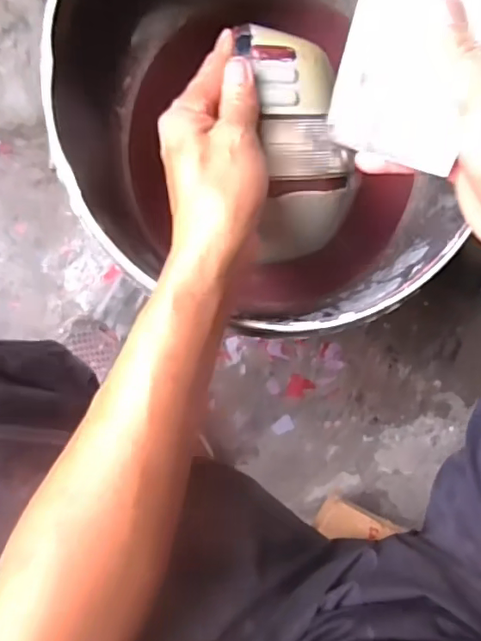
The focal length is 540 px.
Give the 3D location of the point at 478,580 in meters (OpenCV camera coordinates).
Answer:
(0.179, 0.196, 0.380)

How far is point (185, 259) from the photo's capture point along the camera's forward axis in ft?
1.024

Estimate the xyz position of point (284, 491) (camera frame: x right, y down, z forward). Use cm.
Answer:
(6.1, 23.9, 73.4)

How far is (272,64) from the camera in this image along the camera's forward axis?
0.363m

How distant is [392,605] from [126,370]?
251 millimetres

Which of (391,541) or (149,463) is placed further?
(391,541)

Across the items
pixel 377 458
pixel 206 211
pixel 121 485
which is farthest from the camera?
pixel 377 458

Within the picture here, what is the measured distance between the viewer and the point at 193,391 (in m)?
0.319

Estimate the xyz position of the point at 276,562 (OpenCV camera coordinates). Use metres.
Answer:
(0.028, 0.191, 0.412)

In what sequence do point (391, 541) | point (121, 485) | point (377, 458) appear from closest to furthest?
point (121, 485)
point (391, 541)
point (377, 458)

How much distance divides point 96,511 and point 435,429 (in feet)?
1.846

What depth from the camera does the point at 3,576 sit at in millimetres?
278

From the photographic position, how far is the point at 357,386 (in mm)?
731

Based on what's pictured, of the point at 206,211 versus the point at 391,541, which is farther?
the point at 391,541

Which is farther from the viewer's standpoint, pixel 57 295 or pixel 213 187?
pixel 57 295

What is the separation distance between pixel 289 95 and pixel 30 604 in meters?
0.331

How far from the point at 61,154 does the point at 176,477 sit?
0.211 metres

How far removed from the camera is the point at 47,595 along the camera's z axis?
0.865ft

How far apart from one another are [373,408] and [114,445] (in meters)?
0.507

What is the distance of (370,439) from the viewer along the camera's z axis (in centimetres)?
72.7

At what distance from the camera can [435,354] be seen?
2.364 feet

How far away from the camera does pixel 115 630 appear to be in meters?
0.279

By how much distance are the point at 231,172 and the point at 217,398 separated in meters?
0.458
